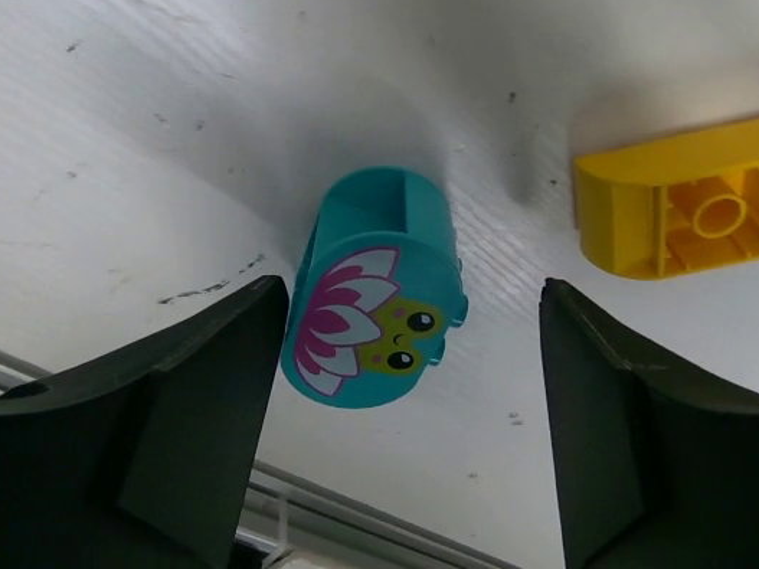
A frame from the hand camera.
Pushing the yellow plastic brick located at (722, 195) in a straight line until it touches the pale teal oval lego located at (380, 209): which way does the yellow plastic brick located at (722, 195) travel in the camera's view, left or right? Return JSON. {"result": "left"}
If a robot that mixes up left and right were told to grab the one on the left in this view, which of the yellow plastic brick located at (722, 195) or the pale teal oval lego located at (380, 209) would it grab? Return JSON. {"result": "the yellow plastic brick"}
